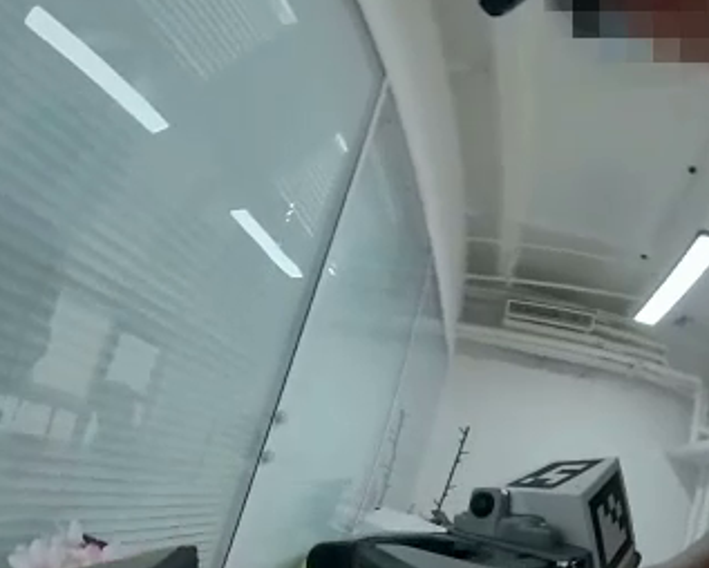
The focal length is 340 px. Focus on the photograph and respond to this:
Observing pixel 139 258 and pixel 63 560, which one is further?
pixel 139 258

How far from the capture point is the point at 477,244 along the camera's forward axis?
348.7 centimetres

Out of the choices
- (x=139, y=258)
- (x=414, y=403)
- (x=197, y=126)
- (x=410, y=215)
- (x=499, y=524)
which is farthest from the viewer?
(x=414, y=403)

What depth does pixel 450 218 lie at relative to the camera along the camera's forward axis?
2563 mm

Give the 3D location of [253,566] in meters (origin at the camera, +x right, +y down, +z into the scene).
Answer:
(-0.235, 0.729, 0.644)

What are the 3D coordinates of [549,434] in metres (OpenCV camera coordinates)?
(2.068, 1.405, 3.131)

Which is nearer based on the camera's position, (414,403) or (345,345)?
(345,345)

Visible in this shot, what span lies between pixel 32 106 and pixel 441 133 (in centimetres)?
209.4

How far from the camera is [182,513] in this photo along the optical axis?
0.444 meters

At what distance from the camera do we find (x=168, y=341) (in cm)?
44.7

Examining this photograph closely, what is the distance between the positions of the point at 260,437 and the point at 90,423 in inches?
15.68

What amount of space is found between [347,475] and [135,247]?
3.845 ft

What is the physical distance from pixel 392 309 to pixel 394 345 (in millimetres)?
202

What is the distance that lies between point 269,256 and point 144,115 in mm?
345

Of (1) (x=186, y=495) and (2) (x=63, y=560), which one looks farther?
(1) (x=186, y=495)

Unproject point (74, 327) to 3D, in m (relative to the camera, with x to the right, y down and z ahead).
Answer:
(-0.327, 0.033, 0.314)

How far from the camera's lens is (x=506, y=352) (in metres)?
3.727

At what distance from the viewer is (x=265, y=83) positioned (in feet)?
2.110

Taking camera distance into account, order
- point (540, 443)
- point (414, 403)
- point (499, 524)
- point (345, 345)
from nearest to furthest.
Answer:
1. point (499, 524)
2. point (345, 345)
3. point (414, 403)
4. point (540, 443)

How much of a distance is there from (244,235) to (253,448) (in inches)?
17.33

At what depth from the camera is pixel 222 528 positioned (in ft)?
1.749

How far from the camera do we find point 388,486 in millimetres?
1927

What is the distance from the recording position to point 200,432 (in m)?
0.497
